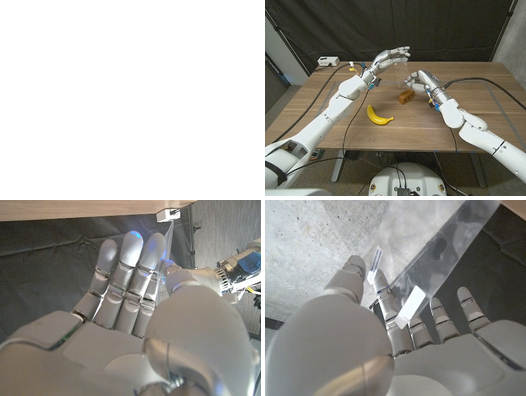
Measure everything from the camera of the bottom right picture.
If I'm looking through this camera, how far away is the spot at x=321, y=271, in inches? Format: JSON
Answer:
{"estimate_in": 39.9}
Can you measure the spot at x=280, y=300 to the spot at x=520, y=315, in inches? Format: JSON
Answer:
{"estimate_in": 53.7}
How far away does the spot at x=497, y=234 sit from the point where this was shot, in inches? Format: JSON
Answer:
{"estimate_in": 23.1}
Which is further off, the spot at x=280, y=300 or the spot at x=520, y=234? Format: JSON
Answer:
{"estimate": "spot at x=280, y=300"}
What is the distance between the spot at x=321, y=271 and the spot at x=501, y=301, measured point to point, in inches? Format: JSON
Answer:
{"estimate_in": 39.1}
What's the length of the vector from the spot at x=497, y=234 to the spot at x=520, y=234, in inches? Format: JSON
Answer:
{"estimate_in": 3.2}
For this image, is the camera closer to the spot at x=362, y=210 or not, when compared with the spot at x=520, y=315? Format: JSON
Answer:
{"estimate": false}
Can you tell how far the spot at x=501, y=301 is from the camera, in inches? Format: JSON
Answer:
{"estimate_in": 18.5}
